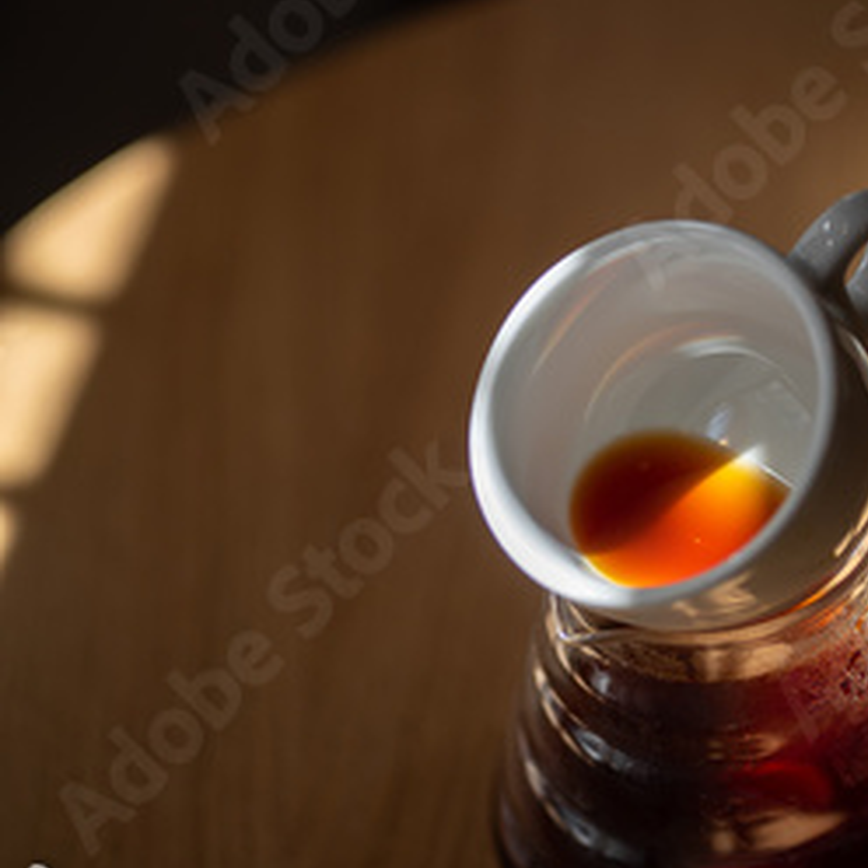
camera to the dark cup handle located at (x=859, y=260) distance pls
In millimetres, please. 596
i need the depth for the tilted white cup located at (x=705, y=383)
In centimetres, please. 60.9
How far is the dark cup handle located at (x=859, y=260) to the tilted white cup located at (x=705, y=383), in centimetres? 4.3
